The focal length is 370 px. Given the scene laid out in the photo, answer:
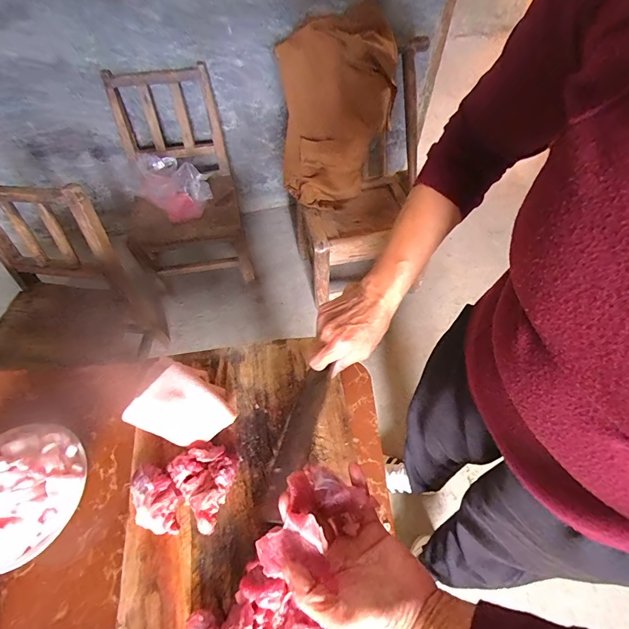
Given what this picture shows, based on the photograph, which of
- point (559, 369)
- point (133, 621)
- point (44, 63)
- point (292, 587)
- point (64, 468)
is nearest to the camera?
point (559, 369)

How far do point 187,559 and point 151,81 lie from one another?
111.5 cm

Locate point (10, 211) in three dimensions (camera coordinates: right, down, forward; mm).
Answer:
(-669, -228, 805)

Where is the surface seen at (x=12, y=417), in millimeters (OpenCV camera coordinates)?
(-418, 143, 507)

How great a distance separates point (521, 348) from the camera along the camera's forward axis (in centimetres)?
25.4

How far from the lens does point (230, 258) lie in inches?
47.52

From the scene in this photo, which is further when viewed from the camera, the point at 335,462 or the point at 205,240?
the point at 205,240

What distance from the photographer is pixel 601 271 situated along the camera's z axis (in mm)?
181

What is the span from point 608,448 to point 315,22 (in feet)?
3.409

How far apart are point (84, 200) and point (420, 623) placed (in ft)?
2.893

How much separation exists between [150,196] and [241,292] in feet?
1.408

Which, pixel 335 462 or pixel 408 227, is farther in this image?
pixel 335 462

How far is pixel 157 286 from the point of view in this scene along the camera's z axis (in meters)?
1.200

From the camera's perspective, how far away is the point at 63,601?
15.71 inches

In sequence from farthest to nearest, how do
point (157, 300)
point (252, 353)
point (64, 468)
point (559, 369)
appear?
point (157, 300) → point (252, 353) → point (64, 468) → point (559, 369)

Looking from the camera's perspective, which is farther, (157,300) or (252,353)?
(157,300)

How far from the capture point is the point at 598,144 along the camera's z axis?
0.177m

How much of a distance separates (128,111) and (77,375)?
0.883 meters

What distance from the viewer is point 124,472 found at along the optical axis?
46.8 centimetres

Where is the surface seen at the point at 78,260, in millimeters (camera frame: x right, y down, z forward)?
(-600, -137, 928)

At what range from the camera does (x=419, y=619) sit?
0.254 metres

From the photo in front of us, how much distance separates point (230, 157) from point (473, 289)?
0.987 meters

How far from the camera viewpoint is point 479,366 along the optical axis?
35.3 cm
